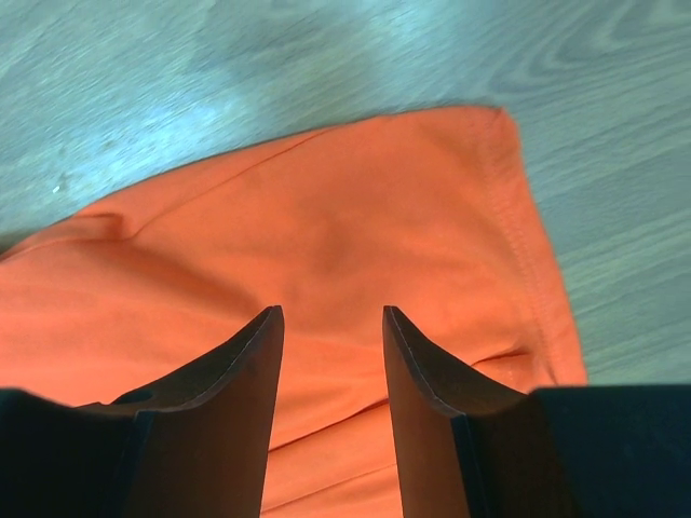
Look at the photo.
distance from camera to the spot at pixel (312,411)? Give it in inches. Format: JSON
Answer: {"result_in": 9.4}
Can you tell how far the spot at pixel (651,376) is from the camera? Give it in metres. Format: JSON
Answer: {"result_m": 0.241}
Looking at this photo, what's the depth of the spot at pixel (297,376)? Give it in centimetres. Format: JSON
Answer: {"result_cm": 22.8}
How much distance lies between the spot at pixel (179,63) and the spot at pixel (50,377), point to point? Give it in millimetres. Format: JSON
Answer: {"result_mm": 178}
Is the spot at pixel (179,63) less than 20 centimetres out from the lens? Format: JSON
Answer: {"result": true}
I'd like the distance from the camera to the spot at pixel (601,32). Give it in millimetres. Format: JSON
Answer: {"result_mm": 164}
